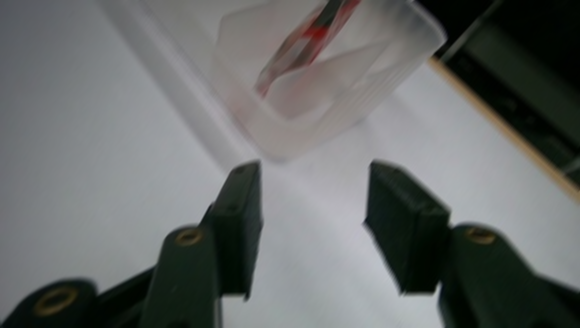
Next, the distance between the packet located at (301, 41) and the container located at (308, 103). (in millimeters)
That's roughly 51 mm.
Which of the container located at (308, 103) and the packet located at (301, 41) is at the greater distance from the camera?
The more distant is the container.
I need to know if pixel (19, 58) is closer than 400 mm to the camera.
yes
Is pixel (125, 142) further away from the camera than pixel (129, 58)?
no
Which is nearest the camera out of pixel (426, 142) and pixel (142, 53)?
Pixel (142, 53) is closer to the camera.
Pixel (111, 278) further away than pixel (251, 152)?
no
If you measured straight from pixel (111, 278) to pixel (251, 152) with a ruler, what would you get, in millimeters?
Just about 115 mm.
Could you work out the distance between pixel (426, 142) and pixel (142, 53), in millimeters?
That's roughly 269 mm.
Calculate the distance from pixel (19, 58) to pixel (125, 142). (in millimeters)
About 92 mm apart.
